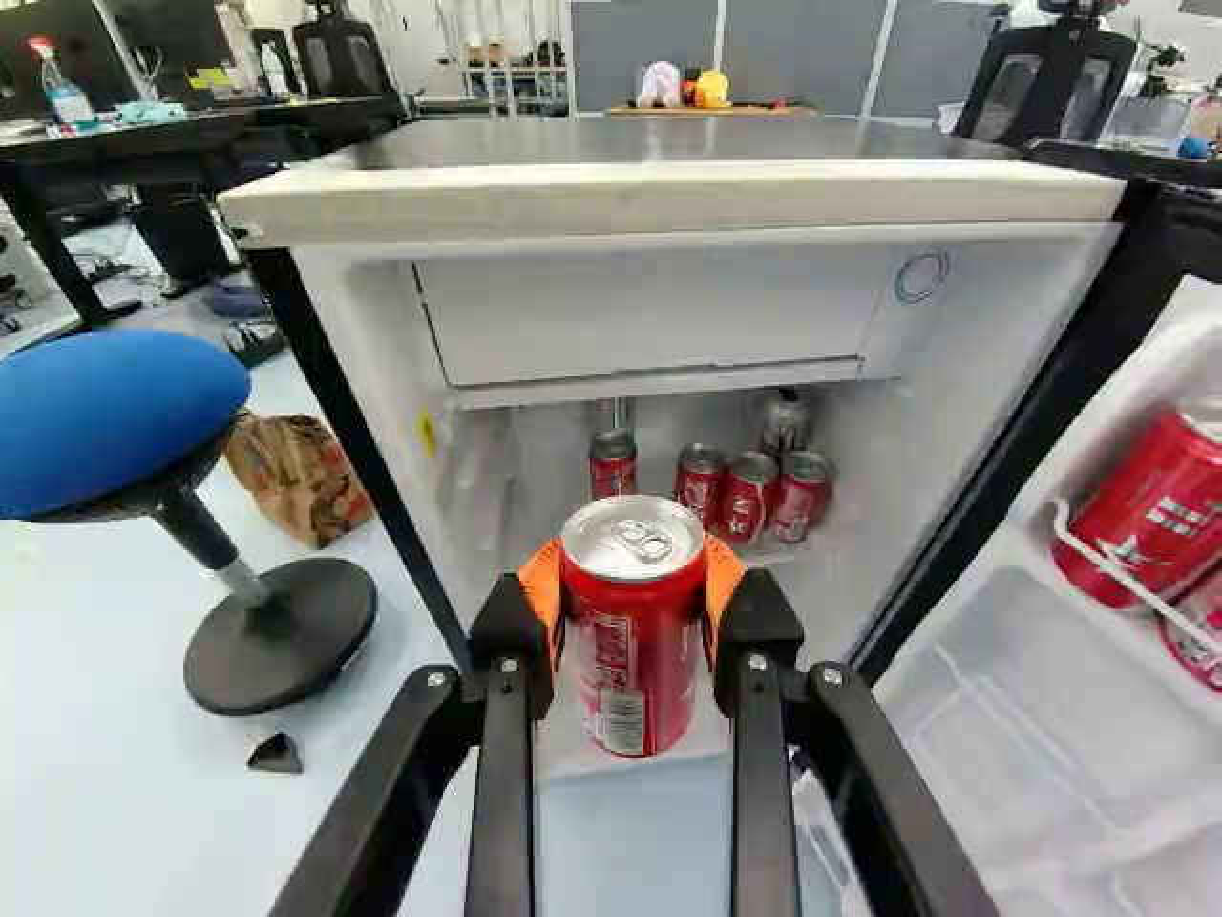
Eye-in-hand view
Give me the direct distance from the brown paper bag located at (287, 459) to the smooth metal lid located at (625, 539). I get 108 cm.
